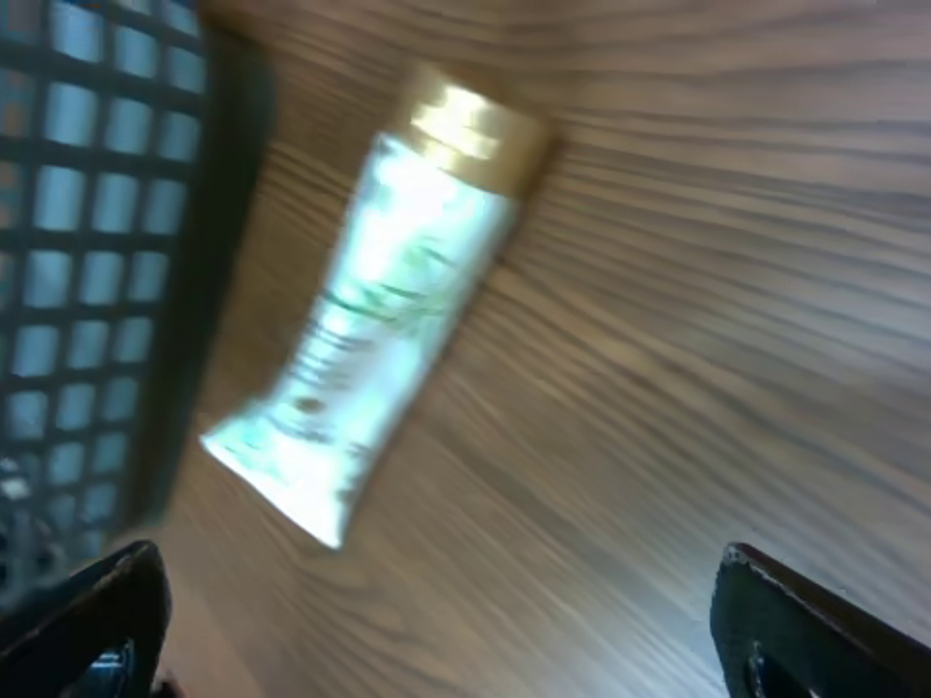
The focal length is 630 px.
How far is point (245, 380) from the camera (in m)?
0.344
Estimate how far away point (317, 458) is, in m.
0.262
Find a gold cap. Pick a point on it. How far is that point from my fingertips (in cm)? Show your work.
Where the fingertips would meet: at (435, 576), depth ~ 9.5 cm
Gold cap: at (462, 123), depth ~ 19.0 cm
Ahead = object depth - fingertip depth = 19.0 - 9.5 = 9.5 cm
Right of the fingertips ~ 0.8 cm
Down from the fingertips ~ -10.2 cm
Total distance = sqrt(ahead**2 + right**2 + down**2) = sqrt(9.5**2 + 0.8**2 + (-10.2)**2) = 14.0 cm
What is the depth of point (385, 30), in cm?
26.7
